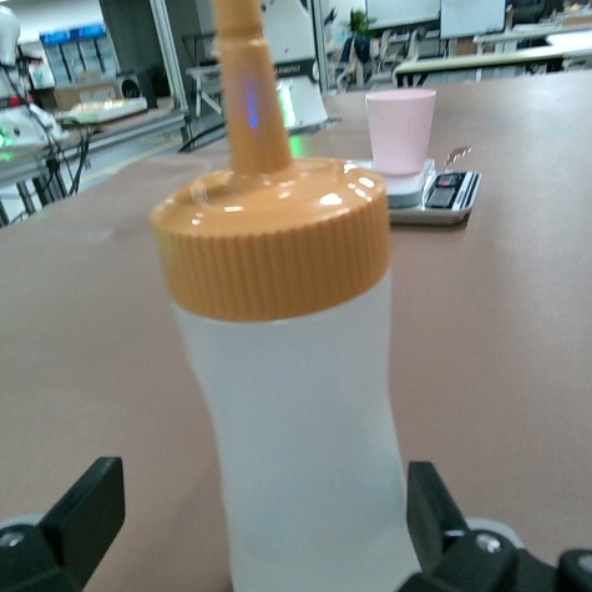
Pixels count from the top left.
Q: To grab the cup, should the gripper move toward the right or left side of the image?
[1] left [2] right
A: 2
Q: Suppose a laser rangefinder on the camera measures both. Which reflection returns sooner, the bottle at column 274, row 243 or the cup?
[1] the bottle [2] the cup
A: 1
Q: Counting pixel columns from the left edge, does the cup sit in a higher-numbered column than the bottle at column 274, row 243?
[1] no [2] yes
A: 2
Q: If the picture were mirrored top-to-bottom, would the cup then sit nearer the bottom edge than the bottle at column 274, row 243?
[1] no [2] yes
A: 2
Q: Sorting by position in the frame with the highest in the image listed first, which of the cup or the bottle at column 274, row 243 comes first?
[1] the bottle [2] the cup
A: 2
